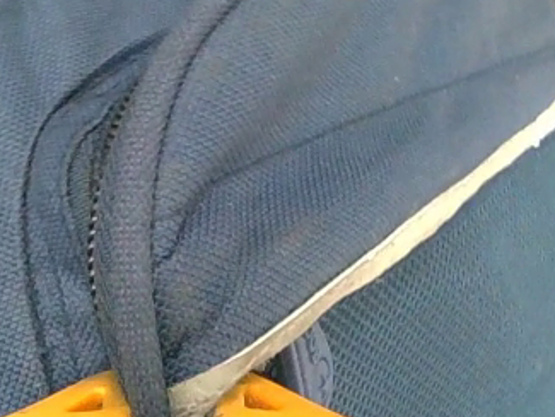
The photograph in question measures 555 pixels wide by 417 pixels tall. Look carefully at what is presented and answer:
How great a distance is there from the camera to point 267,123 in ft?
0.33

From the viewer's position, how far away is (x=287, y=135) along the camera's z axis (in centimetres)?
10.4

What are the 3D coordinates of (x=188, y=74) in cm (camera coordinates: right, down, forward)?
(-1.2, -1.9, 9.2)

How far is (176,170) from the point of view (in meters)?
0.09

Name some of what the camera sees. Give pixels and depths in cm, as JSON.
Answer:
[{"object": "backpack", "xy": [364, 132], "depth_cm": 11.6}]

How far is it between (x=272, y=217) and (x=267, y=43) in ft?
0.09

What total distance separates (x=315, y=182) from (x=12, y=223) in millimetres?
46

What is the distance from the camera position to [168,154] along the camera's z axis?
8.8cm

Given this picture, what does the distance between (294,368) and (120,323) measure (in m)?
0.03

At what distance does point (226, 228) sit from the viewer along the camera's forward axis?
92 mm

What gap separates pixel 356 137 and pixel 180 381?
53 millimetres

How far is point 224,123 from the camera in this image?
0.311 ft

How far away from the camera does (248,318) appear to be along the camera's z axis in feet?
0.29

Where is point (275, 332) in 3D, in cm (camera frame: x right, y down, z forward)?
(0.0, 1.6, 8.9)

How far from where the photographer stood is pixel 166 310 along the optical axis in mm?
83

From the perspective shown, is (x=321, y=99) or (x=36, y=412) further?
(x=321, y=99)
